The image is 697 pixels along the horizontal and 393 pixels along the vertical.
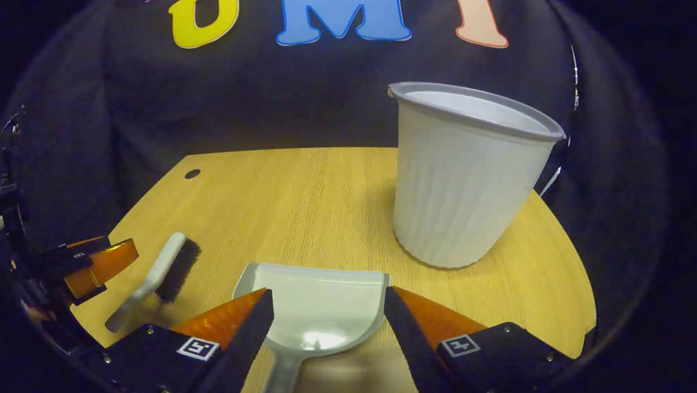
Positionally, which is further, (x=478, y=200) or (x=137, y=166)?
(x=137, y=166)

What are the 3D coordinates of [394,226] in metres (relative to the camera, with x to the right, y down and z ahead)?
(0.072, 0.052, 0.342)

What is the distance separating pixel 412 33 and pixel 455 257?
22.23 inches

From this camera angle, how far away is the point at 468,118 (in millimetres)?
155

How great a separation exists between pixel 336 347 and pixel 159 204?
1.766ft

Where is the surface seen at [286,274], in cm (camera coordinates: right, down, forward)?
(-8.4, 12.3, 28.8)

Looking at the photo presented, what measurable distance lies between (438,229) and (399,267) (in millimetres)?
96

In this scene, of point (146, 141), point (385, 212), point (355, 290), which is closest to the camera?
point (355, 290)

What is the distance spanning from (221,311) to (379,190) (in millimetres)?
401

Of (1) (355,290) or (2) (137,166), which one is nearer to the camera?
(1) (355,290)

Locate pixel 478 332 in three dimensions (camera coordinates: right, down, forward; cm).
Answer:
(5.8, 6.5, 6.9)

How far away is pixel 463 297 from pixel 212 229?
437 mm

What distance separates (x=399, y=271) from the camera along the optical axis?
11.92 inches

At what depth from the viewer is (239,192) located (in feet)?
1.525

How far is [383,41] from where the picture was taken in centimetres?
43.2

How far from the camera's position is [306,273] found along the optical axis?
0.955ft

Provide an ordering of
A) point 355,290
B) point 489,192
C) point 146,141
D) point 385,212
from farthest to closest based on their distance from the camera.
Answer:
point 146,141 > point 385,212 > point 355,290 > point 489,192

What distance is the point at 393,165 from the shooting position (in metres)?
0.554

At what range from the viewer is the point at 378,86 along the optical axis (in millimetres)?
525

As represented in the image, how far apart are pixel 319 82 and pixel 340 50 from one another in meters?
0.113

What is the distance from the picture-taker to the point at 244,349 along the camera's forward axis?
0.074 metres

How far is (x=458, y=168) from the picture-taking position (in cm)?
19.1

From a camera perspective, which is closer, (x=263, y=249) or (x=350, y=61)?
(x=263, y=249)
